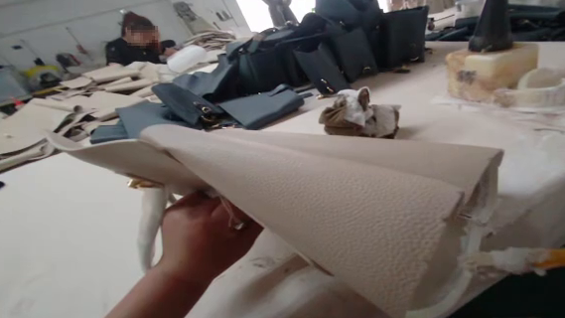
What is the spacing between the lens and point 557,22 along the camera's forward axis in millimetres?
1025

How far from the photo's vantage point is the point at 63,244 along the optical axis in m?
0.59

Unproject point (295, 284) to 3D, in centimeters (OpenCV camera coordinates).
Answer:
(1.4, 17.0, 32.7)

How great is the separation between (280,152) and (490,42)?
1.795ft

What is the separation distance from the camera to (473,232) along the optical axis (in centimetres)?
29.9

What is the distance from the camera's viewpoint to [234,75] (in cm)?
106.2

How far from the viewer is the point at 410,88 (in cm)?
73.0

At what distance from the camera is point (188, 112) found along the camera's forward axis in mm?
849

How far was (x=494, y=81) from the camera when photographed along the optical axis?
0.52m

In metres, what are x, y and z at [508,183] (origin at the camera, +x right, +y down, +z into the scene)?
(0.276, 0.039, 0.363)

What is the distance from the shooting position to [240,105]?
85.5 centimetres

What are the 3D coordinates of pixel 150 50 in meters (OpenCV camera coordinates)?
(-1.051, -1.162, 2.639)

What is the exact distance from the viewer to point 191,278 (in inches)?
10.32

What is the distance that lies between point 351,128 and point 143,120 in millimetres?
621

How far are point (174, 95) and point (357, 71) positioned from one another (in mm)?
512
